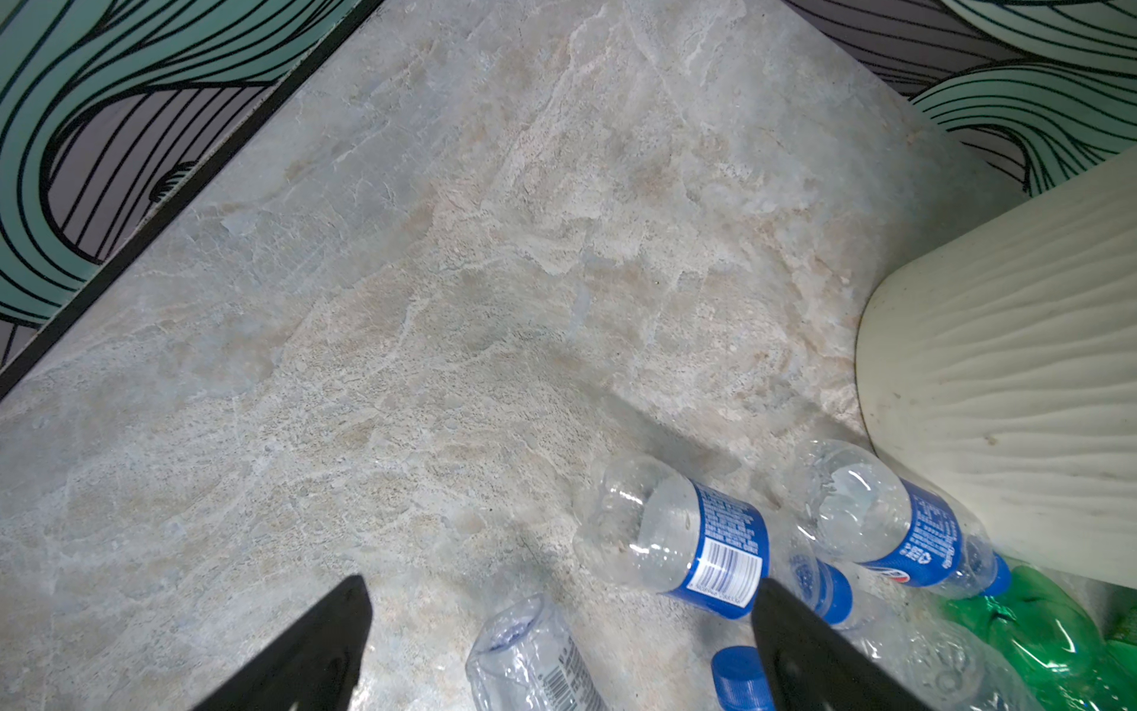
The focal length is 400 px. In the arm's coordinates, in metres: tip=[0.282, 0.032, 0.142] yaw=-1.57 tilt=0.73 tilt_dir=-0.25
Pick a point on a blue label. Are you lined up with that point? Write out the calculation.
Blue label: pixel (925, 559)
Spot straight below the gripper: (504, 523)
Gap right in the picture ~ 0.229 m
Gap up in the picture ~ -0.020 m
Picture right, in the arm's axes = (cos(yaw), sin(yaw)) = (cos(-1.57), sin(-1.57)) = (0.001, -1.000)
Picture up, in the arm's axes = (-sin(yaw), cos(yaw)) = (1.000, 0.001)
Move = gap right * picture right + gap up * picture up = 0.229 * (0.001, -1.000) + (-0.020) * (1.000, 0.001) = (-0.020, -0.229) m
Goal = tip + move = (0.282, 0.032) + (-0.020, -0.229) = (0.262, -0.197) m
Length of the move = sqrt((-0.020)**2 + (-0.229)**2) = 0.230 m
Lined up (within 0.02 m)? 0.230 >= 0.02, so no
